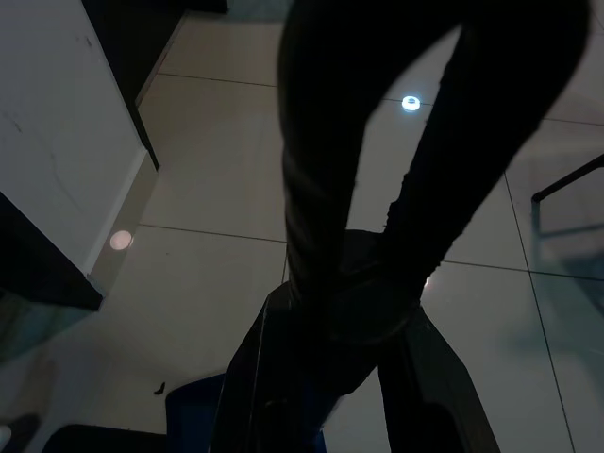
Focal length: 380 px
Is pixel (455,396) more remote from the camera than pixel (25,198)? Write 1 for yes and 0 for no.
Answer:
0
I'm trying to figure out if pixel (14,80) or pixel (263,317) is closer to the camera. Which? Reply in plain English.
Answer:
It looks like pixel (263,317) is nearer.
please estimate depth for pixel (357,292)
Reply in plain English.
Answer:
Approximately 6.9 centimetres.
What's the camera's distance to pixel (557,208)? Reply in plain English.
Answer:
Close to 91.2 centimetres.
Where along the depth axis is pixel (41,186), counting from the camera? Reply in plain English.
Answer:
About 54.9 centimetres.
